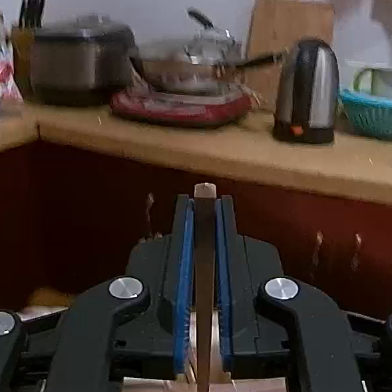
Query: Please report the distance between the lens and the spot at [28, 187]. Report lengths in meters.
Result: Looks like 0.975 meters.
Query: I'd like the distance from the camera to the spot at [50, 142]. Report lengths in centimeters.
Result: 95.7 centimeters or so.
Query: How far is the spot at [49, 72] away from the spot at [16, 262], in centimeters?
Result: Looks like 51.7 centimeters.
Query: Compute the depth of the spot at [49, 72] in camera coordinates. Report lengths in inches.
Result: 40.7 inches, roughly.
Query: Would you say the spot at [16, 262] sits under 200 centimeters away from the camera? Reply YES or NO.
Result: YES
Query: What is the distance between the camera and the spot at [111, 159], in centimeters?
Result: Its depth is about 90.2 centimeters.
